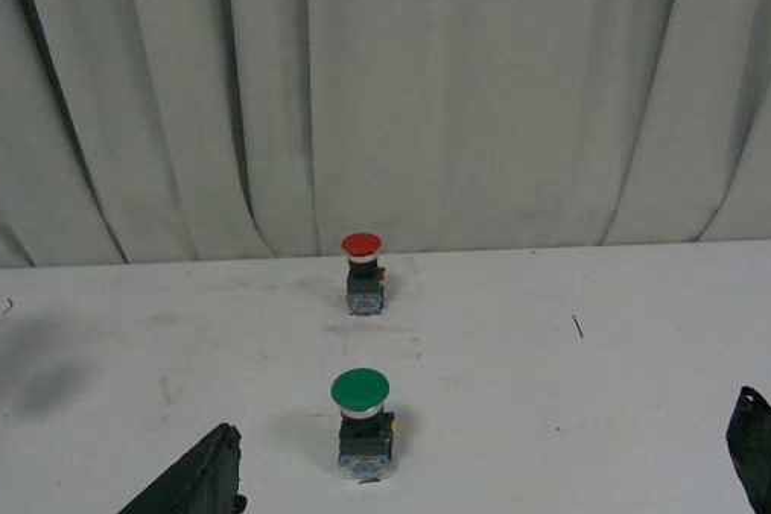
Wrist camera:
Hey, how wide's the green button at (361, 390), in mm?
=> roughly 36 mm
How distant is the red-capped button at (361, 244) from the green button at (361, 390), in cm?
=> Around 21.3 cm.
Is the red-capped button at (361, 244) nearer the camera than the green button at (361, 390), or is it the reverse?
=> It looks like the green button is nearer.
